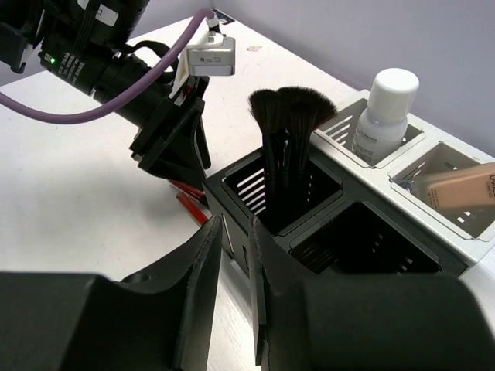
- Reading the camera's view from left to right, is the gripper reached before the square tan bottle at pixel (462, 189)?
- Yes
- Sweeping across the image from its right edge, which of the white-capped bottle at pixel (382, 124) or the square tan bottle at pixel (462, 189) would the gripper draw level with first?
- The square tan bottle
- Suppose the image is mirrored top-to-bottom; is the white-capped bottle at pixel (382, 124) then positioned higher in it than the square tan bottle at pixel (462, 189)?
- No
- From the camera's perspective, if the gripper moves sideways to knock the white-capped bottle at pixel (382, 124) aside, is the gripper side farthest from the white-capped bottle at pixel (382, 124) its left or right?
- Left
